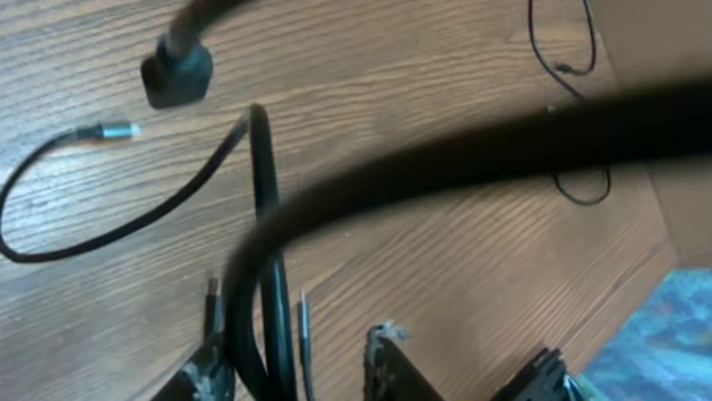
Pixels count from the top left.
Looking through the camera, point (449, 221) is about 0.564 m away.
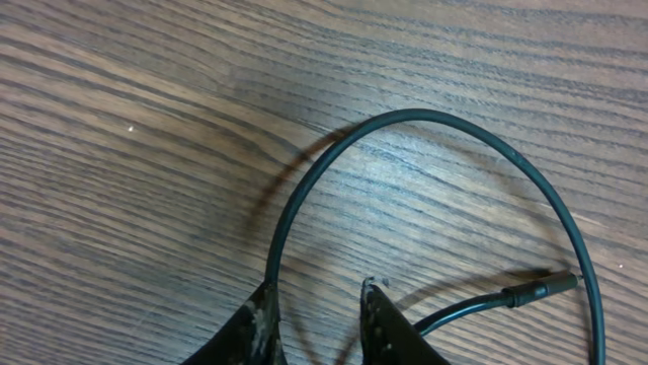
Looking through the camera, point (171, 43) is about 0.130 m away.
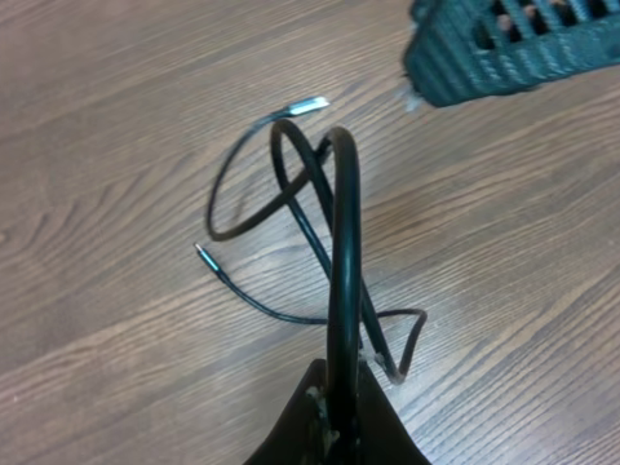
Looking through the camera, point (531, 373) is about 0.364 m away.
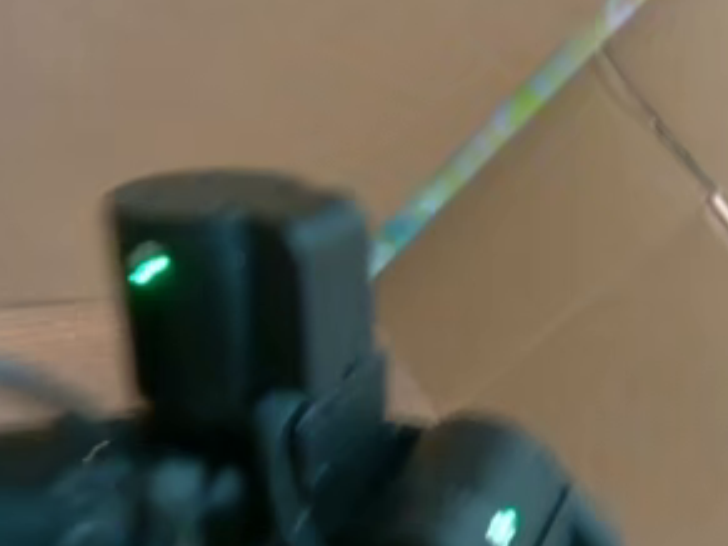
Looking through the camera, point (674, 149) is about 0.855 m away.
